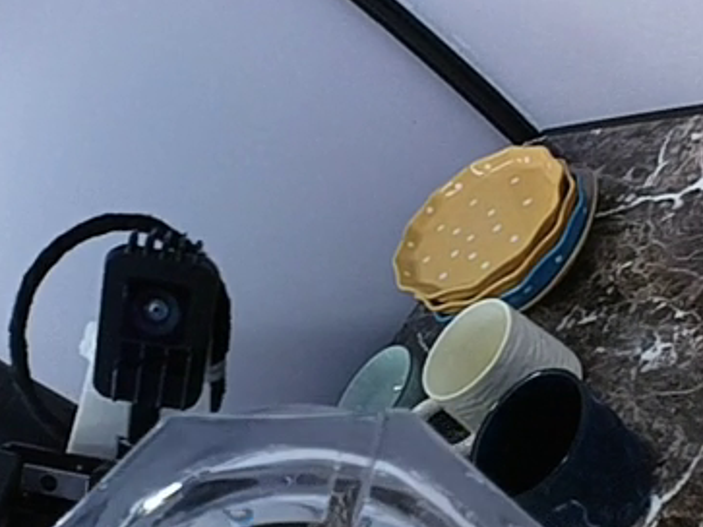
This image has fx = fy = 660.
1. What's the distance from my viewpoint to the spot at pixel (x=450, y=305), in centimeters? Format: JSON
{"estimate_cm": 59.3}
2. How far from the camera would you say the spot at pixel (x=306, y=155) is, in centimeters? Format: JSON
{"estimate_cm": 81.1}
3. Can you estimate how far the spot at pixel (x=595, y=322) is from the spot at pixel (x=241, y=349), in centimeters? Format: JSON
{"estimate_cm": 44.2}
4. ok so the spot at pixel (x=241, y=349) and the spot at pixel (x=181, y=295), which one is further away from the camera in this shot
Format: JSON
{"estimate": "spot at pixel (x=241, y=349)"}
